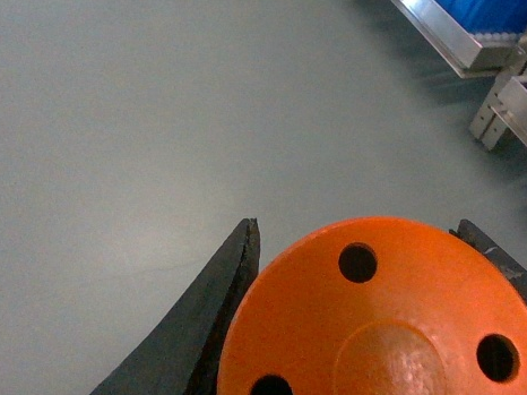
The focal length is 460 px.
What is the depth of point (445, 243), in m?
0.07
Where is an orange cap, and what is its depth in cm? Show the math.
Location: (381, 306)
Edges: (240, 306), (526, 306)
Apparent size = 526 - 240 = 286 px
Real size ~ 4.1 cm
Distance = focal length * real size / apparent size = 460 * 4.1 / 286 = 6.6 cm
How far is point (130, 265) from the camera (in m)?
1.06
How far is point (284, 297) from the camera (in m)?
0.06
